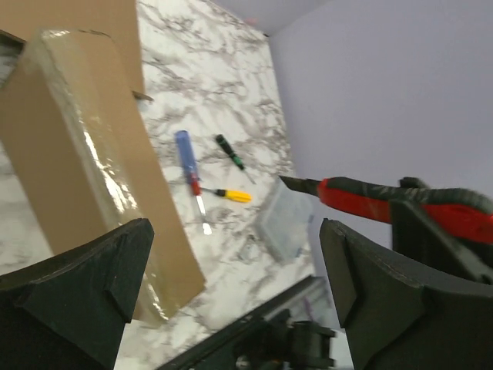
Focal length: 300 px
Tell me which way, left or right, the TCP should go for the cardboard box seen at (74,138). Left
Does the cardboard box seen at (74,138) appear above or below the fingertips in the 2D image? Above
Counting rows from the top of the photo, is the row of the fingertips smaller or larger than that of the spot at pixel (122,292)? Smaller
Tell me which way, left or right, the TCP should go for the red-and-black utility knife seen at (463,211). Right
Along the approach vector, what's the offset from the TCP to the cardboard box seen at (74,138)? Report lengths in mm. ~111 millimeters
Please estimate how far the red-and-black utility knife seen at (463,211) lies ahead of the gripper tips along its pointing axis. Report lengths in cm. ~4.1 centimeters
